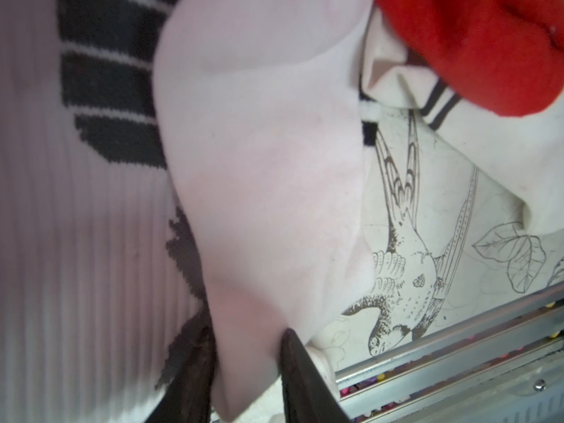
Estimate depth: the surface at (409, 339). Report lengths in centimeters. ~17.2 cm
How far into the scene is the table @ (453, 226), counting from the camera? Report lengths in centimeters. ~15.4 cm
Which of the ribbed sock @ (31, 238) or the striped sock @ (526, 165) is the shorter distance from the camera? The ribbed sock
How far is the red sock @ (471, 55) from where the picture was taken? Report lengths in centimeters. ~9.7 cm
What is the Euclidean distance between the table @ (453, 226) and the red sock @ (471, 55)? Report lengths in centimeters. ~8.9 cm
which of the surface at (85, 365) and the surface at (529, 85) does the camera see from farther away The surface at (529, 85)
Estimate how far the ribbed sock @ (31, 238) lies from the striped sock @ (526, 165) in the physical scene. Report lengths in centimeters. ~22.4 cm
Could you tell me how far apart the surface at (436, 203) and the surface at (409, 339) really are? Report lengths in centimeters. ~8.8 cm
